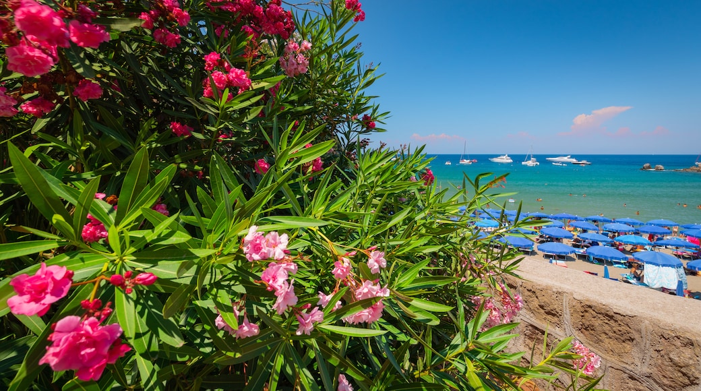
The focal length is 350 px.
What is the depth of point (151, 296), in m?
0.329
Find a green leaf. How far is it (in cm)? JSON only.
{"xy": [36, 187], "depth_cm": 30.5}
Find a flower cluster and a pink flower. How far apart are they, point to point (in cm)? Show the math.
Flower cluster: at (39, 290), depth ≈ 26.8 cm
Pink flower: at (84, 347), depth ≈ 26.3 cm
Difference across the image ≈ 5.7 cm
Depth difference = 26.8 − 26.3 = 0.5 cm
Straight-line distance = √(difference across the image² + depth difference²) = √(5.7² + 0.5²) = 5.7 cm
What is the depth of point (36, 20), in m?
0.371
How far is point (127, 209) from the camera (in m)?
0.346
